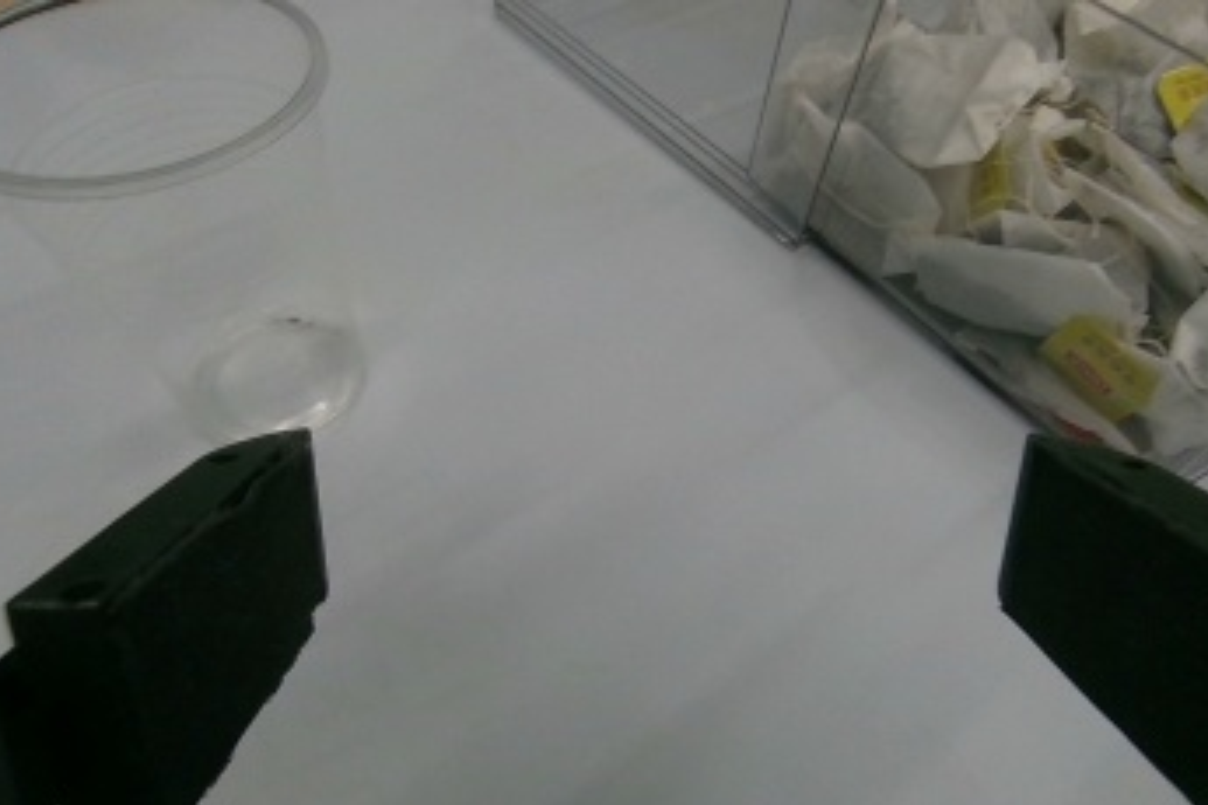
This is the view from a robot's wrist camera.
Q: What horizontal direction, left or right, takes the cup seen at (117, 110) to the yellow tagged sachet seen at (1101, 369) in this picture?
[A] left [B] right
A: [B]
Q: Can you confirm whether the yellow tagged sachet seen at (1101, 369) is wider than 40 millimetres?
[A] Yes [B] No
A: [B]
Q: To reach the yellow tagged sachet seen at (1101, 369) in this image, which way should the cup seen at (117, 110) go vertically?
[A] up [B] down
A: [B]
